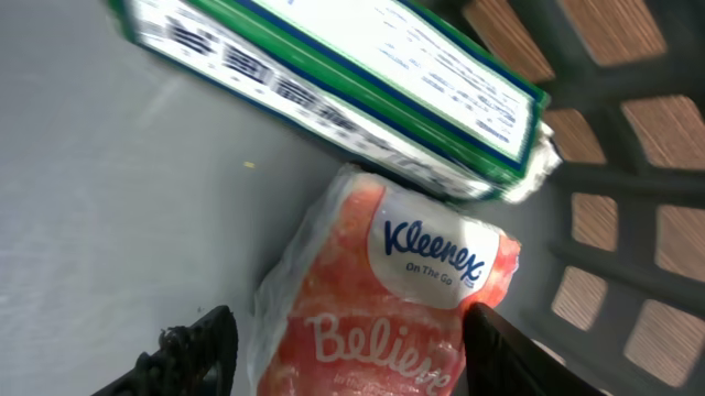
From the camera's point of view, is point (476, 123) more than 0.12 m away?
no
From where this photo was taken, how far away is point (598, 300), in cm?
10.2 cm
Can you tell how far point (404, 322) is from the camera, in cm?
8.1 cm
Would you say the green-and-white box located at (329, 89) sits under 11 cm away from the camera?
yes
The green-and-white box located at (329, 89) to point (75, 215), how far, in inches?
2.9 in
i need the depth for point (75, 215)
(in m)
0.090 m
